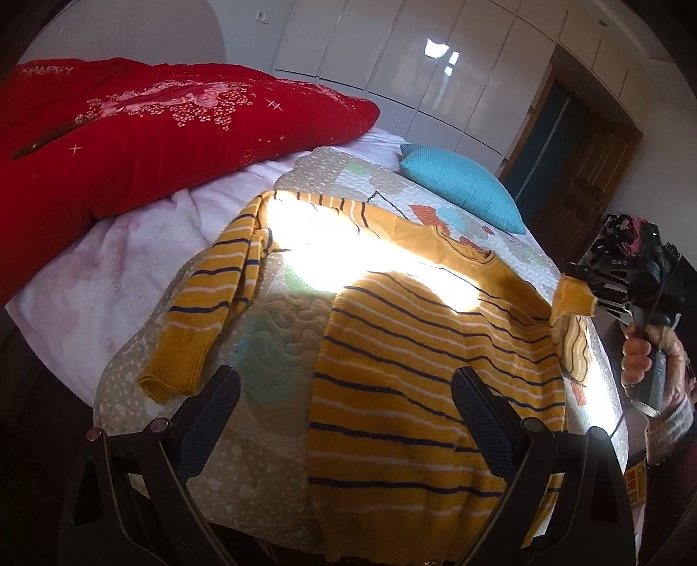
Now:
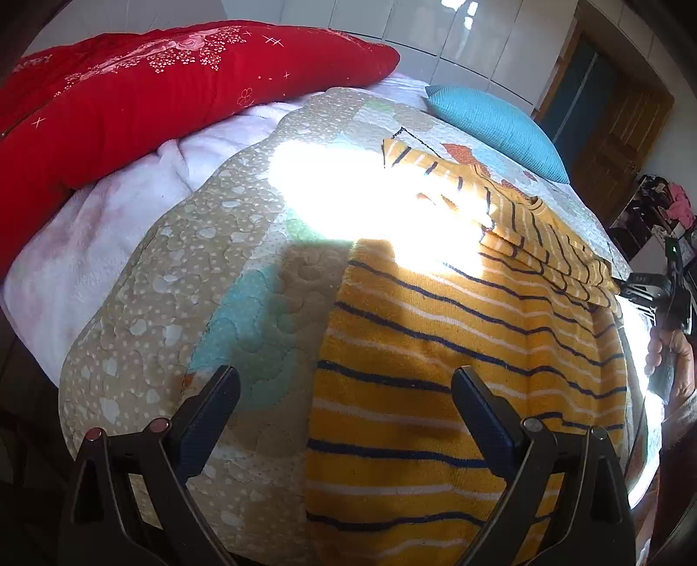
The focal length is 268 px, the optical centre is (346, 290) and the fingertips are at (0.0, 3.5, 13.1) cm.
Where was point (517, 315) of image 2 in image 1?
[459, 348]
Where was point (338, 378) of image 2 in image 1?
[328, 383]
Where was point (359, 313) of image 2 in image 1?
[340, 344]
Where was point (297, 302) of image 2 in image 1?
[297, 335]
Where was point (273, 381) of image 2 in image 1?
[284, 385]
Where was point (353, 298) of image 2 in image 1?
[336, 334]
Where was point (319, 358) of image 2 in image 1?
[315, 371]
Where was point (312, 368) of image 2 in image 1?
[310, 377]
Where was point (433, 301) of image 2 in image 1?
[392, 337]
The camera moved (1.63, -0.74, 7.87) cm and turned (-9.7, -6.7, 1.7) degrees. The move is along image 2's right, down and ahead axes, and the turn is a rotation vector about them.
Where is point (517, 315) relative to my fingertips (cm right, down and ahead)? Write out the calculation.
Same point in image 1: (459, 348)
Lens distortion: too large to triangulate
Depth by eye ≈ 20.6 cm
Right of the camera ≈ 15.5 cm
Down from the camera ≈ 2.3 cm
From the fingertips = (right, down, depth) − fingertips = (15.5, 2.3, 20.6) − (0.0, 3.5, 13.1) = (15.5, -1.2, 7.5) cm
Is that point where the fingertips would close? no
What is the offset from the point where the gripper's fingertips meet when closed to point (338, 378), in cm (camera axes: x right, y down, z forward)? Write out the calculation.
Same point in image 1: (328, 383)
Lens distortion: too large to triangulate
Depth by eye ≈ 13.9 cm
Right of the camera = (x − centre x) × depth / focal length = (338 − 346) × 13.9 / 268 = -0.4 cm
Down from the camera = (y − centre y) × depth / focal length = (378 − 290) × 13.9 / 268 = 4.6 cm
From the fingertips = (right, down, depth) − fingertips = (-0.4, 4.6, 13.9) − (0.0, 3.5, 13.1) = (-0.4, 1.1, 0.8) cm
Is that point where the fingertips would close? maybe
